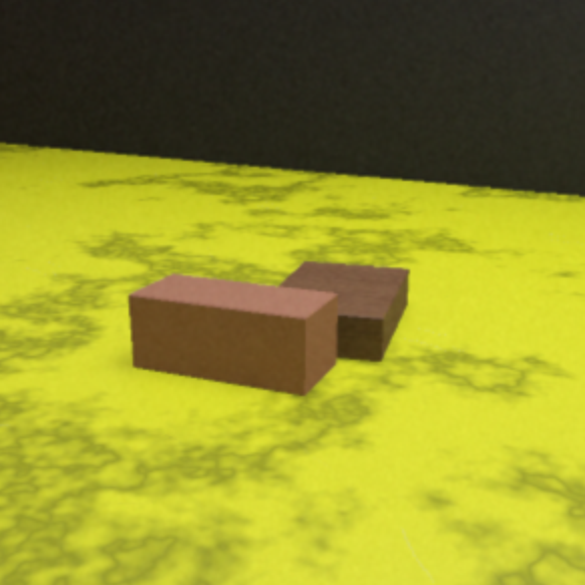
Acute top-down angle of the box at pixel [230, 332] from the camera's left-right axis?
23 deg
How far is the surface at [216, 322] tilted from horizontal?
90 deg
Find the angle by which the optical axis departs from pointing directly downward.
74 deg
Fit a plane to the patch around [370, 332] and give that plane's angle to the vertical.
1 deg
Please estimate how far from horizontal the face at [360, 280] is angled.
0 deg
